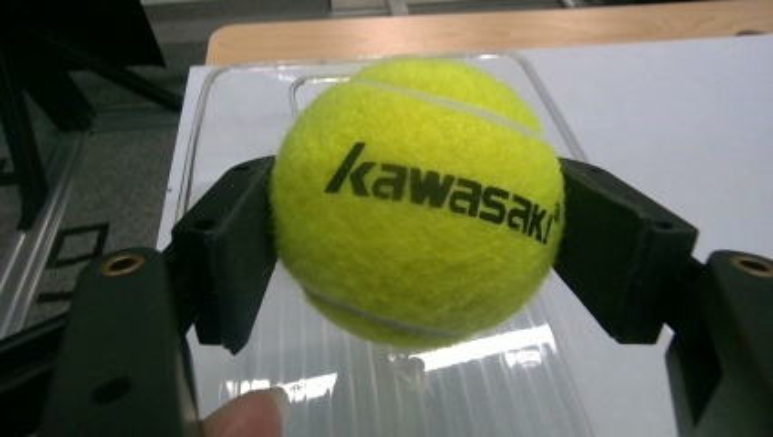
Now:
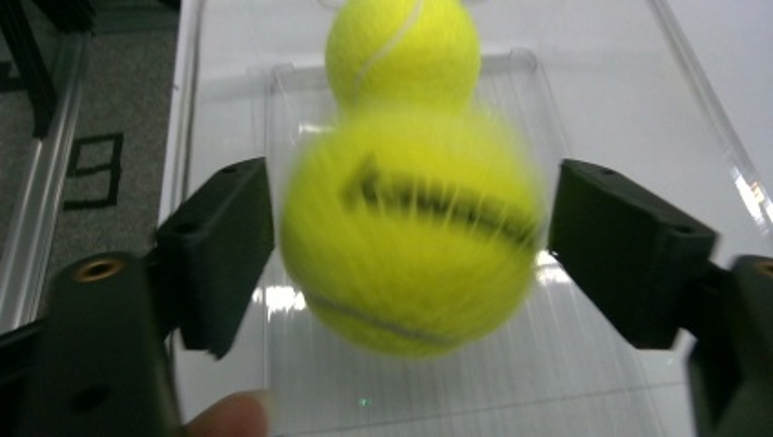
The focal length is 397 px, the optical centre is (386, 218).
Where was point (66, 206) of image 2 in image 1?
[40, 299]
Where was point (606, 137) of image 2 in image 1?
hidden
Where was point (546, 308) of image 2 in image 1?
[504, 385]
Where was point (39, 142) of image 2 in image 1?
[22, 234]
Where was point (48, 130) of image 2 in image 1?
[33, 222]
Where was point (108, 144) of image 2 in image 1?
[93, 235]
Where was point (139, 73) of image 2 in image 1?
[131, 167]
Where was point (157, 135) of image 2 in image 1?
[143, 225]
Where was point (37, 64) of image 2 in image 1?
[33, 161]
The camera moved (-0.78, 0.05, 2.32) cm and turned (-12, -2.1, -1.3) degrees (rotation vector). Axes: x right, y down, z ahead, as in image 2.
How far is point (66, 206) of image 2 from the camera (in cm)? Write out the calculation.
Same point in image 1: (40, 299)
Lens distortion: small
Without the rotation = (40, 299) rotated by (12, 2.1, 1.3) degrees = (70, 206)
Shift in x = 70 − 66 = 4 px, too small to triangulate
Estimated depth ≈ 90.1 cm
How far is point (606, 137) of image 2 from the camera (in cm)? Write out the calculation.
Same point in image 1: hidden, so can't triangulate
Estimated depth ≈ 20.3 cm
